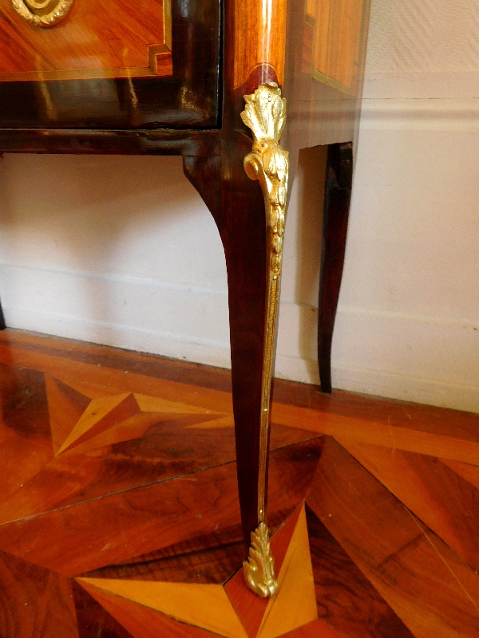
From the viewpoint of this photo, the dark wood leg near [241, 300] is 48.4cm away.
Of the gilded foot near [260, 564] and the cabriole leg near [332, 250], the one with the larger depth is the cabriole leg.
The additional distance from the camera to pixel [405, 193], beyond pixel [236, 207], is 36.6cm.
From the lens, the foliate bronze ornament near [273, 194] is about 43.5cm away.
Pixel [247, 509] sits 54.6cm from the camera.
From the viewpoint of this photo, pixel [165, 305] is 102.0cm away.
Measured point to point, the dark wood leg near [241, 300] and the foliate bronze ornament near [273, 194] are 9.4cm apart.
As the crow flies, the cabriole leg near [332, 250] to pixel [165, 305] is 32.6cm.
